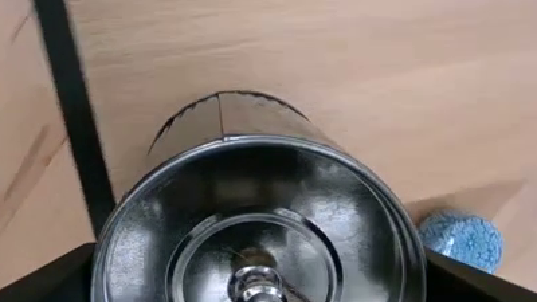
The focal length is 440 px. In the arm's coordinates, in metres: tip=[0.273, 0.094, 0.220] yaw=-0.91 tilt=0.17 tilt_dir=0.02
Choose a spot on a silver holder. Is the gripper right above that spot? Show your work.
Silver holder: at (258, 293)
Going straight down, the gripper lands at: (258, 266)
Error right in the picture ≈ -0.005 m
Error up in the picture ≈ 0.002 m
Picture right, in the arm's axes = (cos(yaw), sin(yaw)) = (cos(-0.91), sin(-0.91)) = (0.614, -0.790)
Picture up, in the arm's axes = (-sin(yaw), cos(yaw)) = (0.790, 0.614)
Move = error right × picture right + error up × picture up = -0.005 × (0.614, -0.790) + 0.002 × (0.790, 0.614) = (-0.001, 0.005) m
Goal = tip + move = (0.273, 0.094) + (-0.001, 0.005) = (0.272, 0.099) m
Length of the move = √((-0.001)² + 0.005²) = 0.005 m
Lined up (within 0.02 m)? 0.005 < 0.02, so yes
